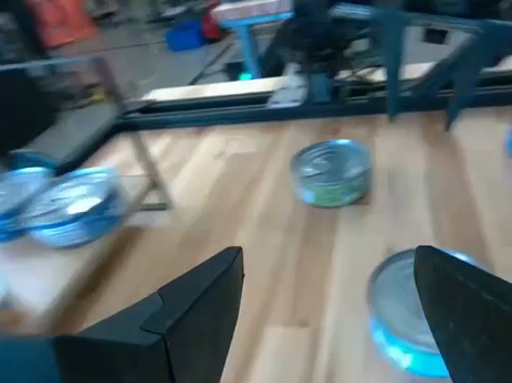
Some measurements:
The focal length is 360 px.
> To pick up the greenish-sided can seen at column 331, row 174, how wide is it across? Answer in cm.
About 8.1 centimetres
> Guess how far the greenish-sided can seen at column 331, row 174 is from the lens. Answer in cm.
About 37.2 centimetres
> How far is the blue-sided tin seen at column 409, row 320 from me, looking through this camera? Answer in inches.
About 9.1 inches
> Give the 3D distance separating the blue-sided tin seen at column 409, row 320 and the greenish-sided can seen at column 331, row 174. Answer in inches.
About 7.1 inches
